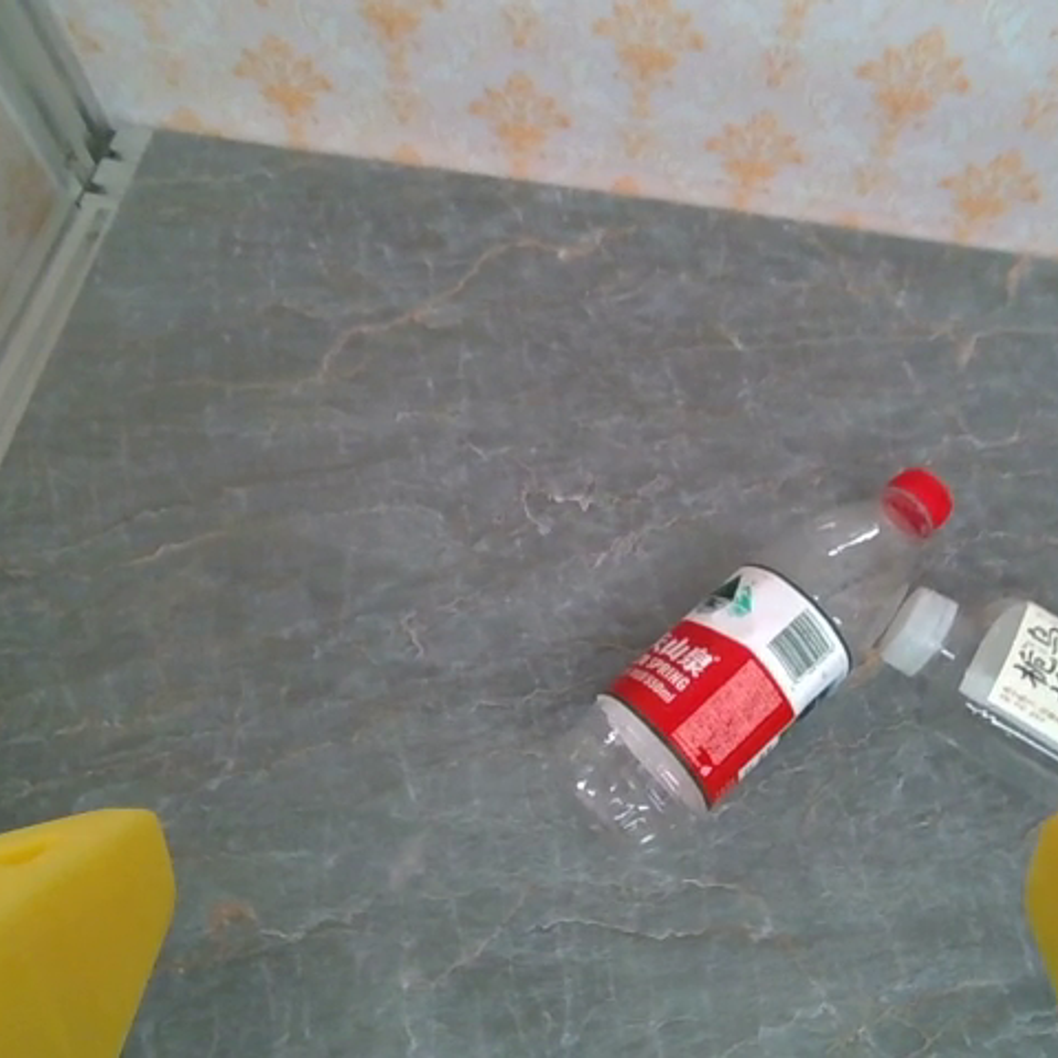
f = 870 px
When packing a bag, which of the white cap near 913,640 or the bottle near 697,710 is the less bulky item to fit in?
the white cap
Seen by the camera, which item is not farther left, the bottle near 697,710 or the white cap near 913,640?
the white cap
A bar sliding in from the left side of the image would reach which one last, the white cap near 913,640 or the bottle near 697,710?
the white cap
